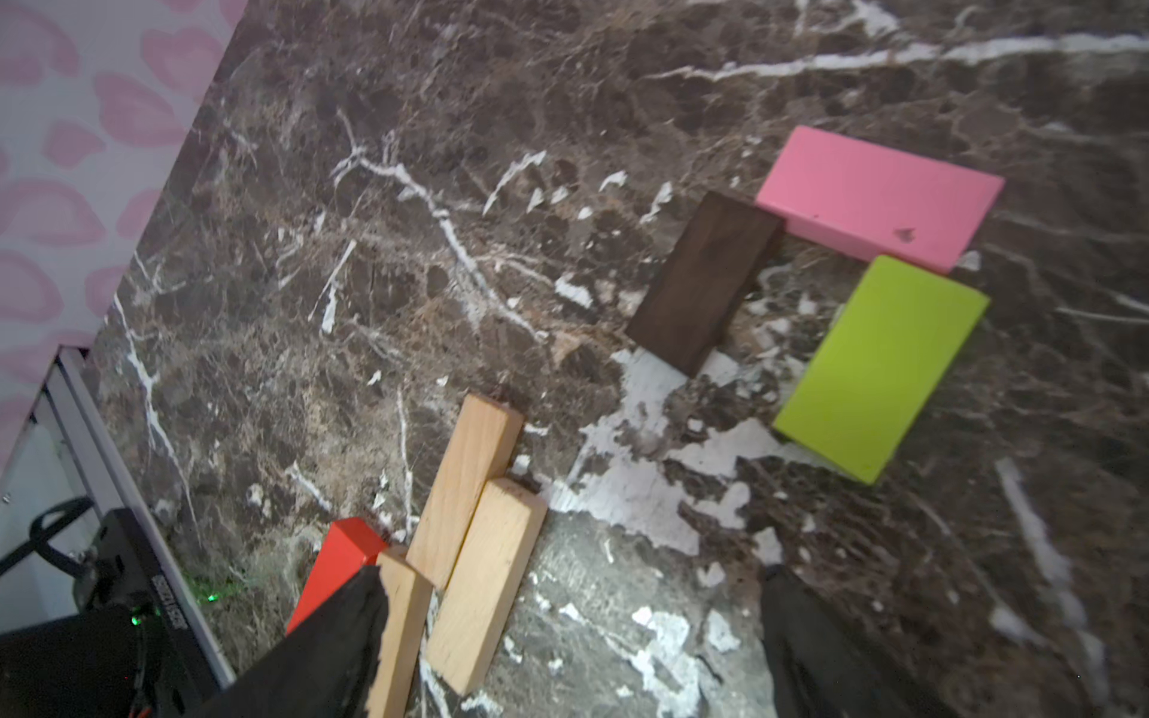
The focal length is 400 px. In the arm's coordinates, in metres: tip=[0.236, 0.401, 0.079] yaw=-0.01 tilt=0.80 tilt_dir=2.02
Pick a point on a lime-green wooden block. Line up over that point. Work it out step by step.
Lime-green wooden block: at (881, 370)
Where the gripper would land: (643, 542)
Gap right in the picture ≈ 0.078 m
Gap up in the picture ≈ 0.053 m
Picture right, in the arm's axes = (cos(yaw), sin(yaw)) = (cos(-0.01), sin(-0.01)) = (1.000, -0.010)
Picture up, in the arm's axes = (-sin(yaw), cos(yaw)) = (0.010, 1.000)
Move = gap right × picture right + gap up × picture up = 0.078 × (1.000, -0.010) + 0.053 × (0.010, 1.000) = (0.079, 0.052) m
Goal = tip + move = (0.236, 0.401) + (0.079, 0.052) = (0.315, 0.453) m
Distance to move = √(0.079² + 0.052²) = 0.095 m
Lined up already (within 0.02 m)? 0.095 ≥ 0.02, so no
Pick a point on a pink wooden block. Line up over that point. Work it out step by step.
Pink wooden block: at (881, 200)
Where the gripper would land: (643, 542)
Gap right in the picture ≈ 0.085 m
Gap up in the picture ≈ 0.104 m
Picture right, in the arm's axes = (cos(yaw), sin(yaw)) = (cos(-0.01), sin(-0.01)) = (1.000, -0.010)
Picture up, in the arm's axes = (-sin(yaw), cos(yaw)) = (0.010, 1.000)
Move = gap right × picture right + gap up × picture up = 0.085 × (1.000, -0.010) + 0.104 × (0.010, 1.000) = (0.086, 0.103) m
Goal = tip + move = (0.236, 0.401) + (0.086, 0.103) = (0.322, 0.504) m
Distance to move = √(0.086² + 0.103²) = 0.134 m
Lined up already (within 0.02 m)? 0.134 ≥ 0.02, so no
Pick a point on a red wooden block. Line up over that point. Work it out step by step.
Red wooden block: at (338, 559)
Where the gripper would land: (643, 542)
Gap right in the picture ≈ -0.147 m
Gap up in the picture ≈ -0.017 m
Picture right, in the arm's axes = (cos(yaw), sin(yaw)) = (cos(-0.01), sin(-0.01)) = (1.000, -0.010)
Picture up, in the arm's axes = (-sin(yaw), cos(yaw)) = (0.010, 1.000)
Move = gap right × picture right + gap up × picture up = -0.147 × (1.000, -0.010) + (-0.017) × (0.010, 1.000) = (-0.147, -0.016) m
Goal = tip + move = (0.236, 0.401) + (-0.147, -0.016) = (0.089, 0.385) m
Distance to move = √((-0.147)² + (-0.016)²) = 0.148 m
Lined up already (within 0.02 m)? 0.148 ≥ 0.02, so no
